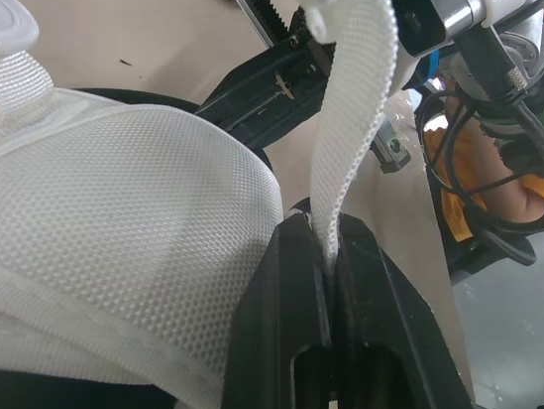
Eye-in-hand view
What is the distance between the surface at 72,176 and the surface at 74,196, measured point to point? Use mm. about 8 millimetres
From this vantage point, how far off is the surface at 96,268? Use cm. about 7 centimetres
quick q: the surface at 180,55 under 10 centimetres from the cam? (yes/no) no
